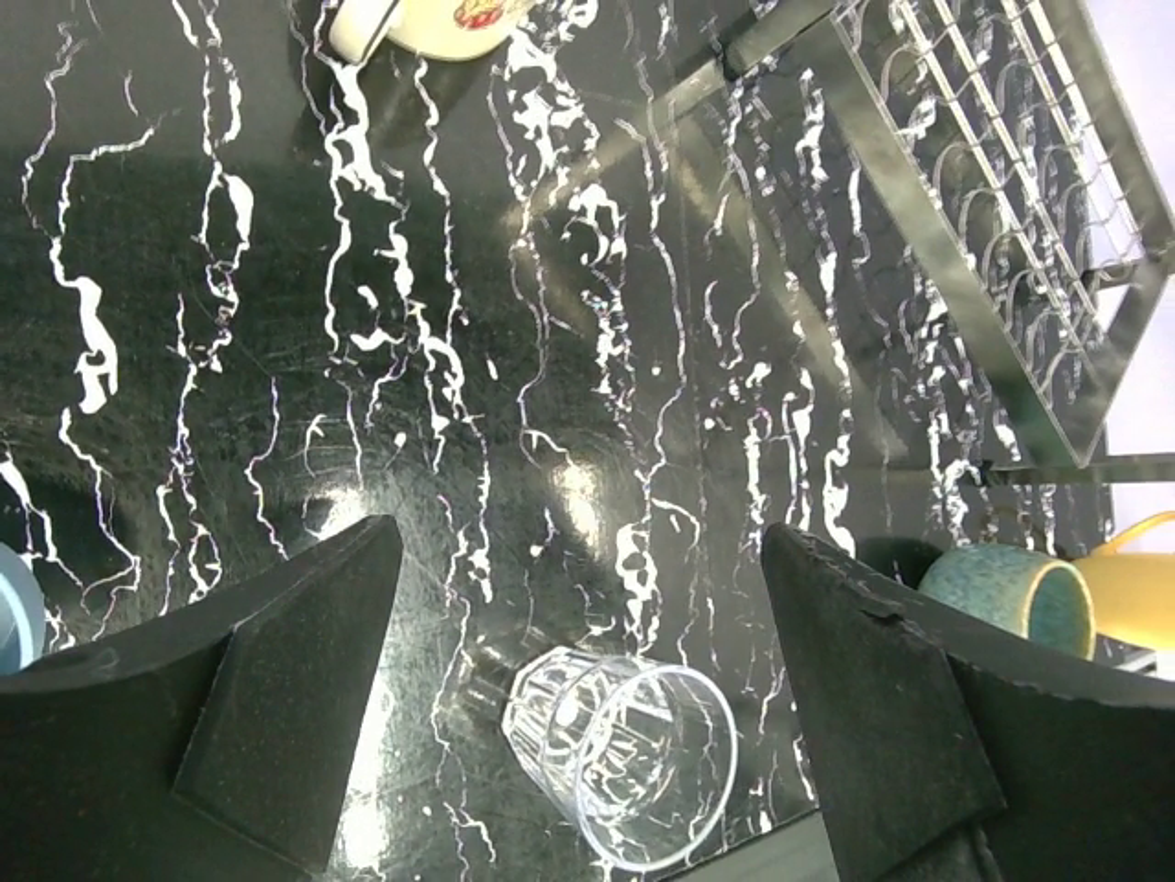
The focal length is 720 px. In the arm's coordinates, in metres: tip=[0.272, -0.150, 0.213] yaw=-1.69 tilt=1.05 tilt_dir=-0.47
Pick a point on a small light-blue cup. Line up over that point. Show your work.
Small light-blue cup: pixel (22, 601)
Where the gripper would land: (351, 521)
Gap right in the picture ~ -0.106 m
Gap up in the picture ~ -0.019 m
Picture right, in the arm's axes = (cos(yaw), sin(yaw)) = (cos(-1.69), sin(-1.69)) = (-0.119, -0.993)
Picture up, in the arm's axes = (-sin(yaw), cos(yaw)) = (0.993, -0.119)
Move = gap right * picture right + gap up * picture up = -0.106 * (-0.119, -0.993) + (-0.019) * (0.993, -0.119) = (-0.006, 0.108) m
Goal = tip + move = (0.272, -0.150) + (-0.006, 0.108) = (0.266, -0.042) m
Distance to move = sqrt((-0.006)**2 + 0.108**2) = 0.108 m
Lined up already (within 0.02 m)? 0.108 >= 0.02, so no
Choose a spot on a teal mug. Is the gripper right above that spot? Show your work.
Teal mug: pixel (1025, 592)
Where the gripper would land: (351, 521)
Gap right in the picture ~ 0.404 m
Gap up in the picture ~ -0.045 m
Picture right, in the arm's axes = (cos(yaw), sin(yaw)) = (cos(-1.69), sin(-1.69)) = (-0.119, -0.993)
Picture up, in the arm's axes = (-sin(yaw), cos(yaw)) = (0.993, -0.119)
Move = gap right * picture right + gap up * picture up = 0.404 * (-0.119, -0.993) + (-0.045) * (0.993, -0.119) = (-0.093, -0.396) m
Goal = tip + move = (0.272, -0.150) + (-0.093, -0.396) = (0.179, -0.546) m
Distance to move = sqrt((-0.093)**2 + (-0.396)**2) = 0.407 m
Lined up (within 0.02 m)? 0.407 >= 0.02, so no
